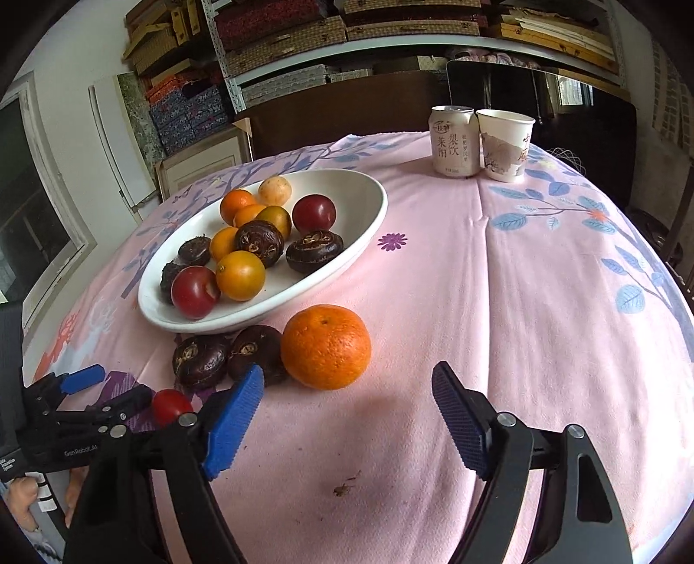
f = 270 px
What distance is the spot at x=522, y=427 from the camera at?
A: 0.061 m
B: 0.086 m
A
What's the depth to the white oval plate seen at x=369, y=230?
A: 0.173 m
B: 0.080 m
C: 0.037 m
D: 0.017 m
A
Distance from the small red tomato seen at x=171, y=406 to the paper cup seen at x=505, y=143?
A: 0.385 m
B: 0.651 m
A
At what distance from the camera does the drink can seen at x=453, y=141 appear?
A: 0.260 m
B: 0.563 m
A
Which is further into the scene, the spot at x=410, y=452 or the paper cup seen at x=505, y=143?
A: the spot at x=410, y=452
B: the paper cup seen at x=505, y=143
B
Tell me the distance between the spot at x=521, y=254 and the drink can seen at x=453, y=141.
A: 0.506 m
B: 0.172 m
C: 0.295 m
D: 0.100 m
B
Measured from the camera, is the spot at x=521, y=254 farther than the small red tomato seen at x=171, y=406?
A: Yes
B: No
A
